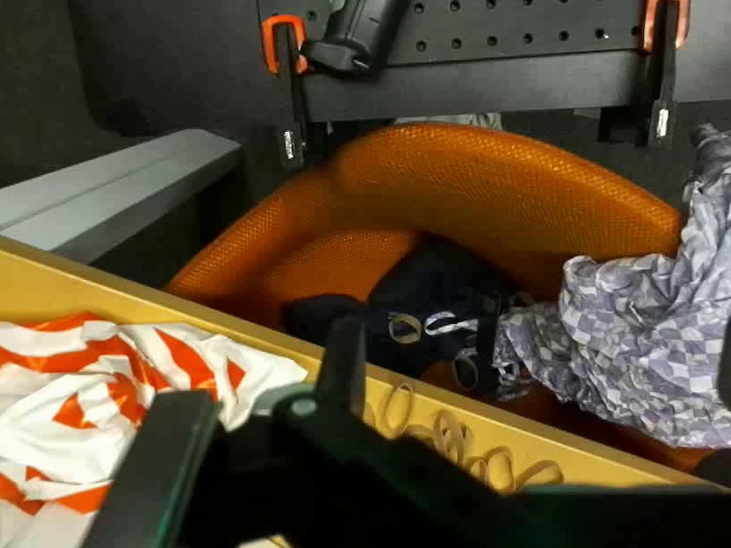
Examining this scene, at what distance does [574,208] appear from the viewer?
1.799ft

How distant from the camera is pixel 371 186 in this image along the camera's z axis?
598 mm

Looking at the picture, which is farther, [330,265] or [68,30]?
[68,30]

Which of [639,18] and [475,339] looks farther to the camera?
[475,339]

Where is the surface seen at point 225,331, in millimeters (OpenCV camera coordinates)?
(-127, 53, 621)

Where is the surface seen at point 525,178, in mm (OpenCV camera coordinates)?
(134, -80, 541)

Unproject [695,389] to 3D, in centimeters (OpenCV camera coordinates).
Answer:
(28.5, 10.0, 54.5)

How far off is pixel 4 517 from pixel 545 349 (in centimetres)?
55.3

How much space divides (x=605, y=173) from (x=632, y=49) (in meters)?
0.100

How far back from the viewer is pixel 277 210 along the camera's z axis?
68.8 cm

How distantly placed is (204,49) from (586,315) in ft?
1.293

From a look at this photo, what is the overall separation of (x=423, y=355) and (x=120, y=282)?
399 mm

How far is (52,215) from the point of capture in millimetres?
737

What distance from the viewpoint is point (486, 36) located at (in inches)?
19.74

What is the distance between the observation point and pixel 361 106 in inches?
21.04

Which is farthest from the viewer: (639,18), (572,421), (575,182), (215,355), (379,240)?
(379,240)

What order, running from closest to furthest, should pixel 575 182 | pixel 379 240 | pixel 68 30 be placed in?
pixel 575 182 < pixel 379 240 < pixel 68 30

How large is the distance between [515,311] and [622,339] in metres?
0.247

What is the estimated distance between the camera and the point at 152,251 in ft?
4.509

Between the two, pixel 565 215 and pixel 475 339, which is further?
pixel 475 339

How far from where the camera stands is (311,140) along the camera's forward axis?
0.564 metres

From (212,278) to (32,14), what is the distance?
33.59 inches

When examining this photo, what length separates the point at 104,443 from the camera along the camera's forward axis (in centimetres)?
55.0
